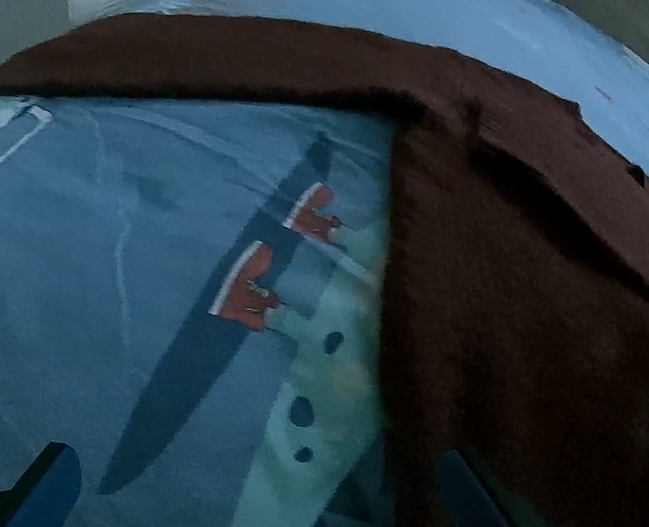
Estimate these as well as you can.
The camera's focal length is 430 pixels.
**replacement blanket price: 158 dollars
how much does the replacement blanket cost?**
the replacement blanket costs 158 dollars.

**Depth of the spot at pixel (47, 297) from the viewer? Don't use digits.**
sixteen centimetres

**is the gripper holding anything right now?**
nothing that i can see

**The spot at pixel (533, 297): less than 10 centimetres from camera? (yes/no)**
no

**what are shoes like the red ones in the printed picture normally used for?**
they're worn on the feet to protect them when walking around.

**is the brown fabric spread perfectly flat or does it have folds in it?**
it has folds in it, mostly over on the right side.

